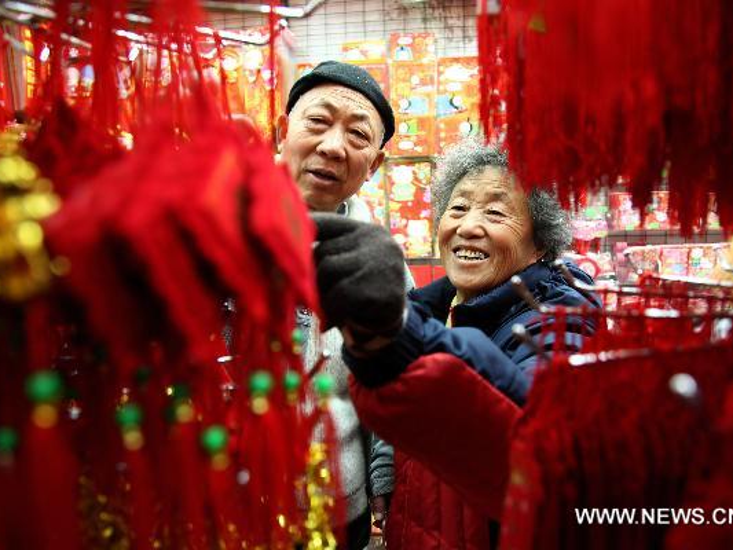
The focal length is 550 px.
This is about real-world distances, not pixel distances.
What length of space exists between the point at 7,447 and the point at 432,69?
178cm

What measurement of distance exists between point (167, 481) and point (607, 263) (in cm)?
176

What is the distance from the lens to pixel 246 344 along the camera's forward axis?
1.46 ft

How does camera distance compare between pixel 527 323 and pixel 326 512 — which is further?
pixel 527 323

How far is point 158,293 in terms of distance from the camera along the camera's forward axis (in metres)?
0.30

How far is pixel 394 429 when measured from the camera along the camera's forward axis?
0.65m

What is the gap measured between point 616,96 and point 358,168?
65 centimetres

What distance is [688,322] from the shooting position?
1.86 feet

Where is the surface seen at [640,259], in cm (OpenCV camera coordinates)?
(81, -5, 164)

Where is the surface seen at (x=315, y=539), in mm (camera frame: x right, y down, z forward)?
(-48, 251, 527)

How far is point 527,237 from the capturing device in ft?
3.56

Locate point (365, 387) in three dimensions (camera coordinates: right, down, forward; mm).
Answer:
(-2, 132, 654)

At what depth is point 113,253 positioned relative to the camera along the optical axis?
0.29 metres

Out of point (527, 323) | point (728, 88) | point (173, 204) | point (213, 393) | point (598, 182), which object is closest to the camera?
point (173, 204)

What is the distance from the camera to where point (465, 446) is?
68cm

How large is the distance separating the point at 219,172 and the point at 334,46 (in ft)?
6.65

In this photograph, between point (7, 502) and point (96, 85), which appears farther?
point (96, 85)

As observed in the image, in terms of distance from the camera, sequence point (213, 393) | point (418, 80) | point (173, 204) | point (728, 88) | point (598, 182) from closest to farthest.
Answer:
point (173, 204) < point (213, 393) < point (728, 88) < point (598, 182) < point (418, 80)

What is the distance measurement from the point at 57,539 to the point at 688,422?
1.69 ft

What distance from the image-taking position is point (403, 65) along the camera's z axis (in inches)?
73.2

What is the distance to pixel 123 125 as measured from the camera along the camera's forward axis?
0.59 meters

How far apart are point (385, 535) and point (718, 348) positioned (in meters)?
0.79
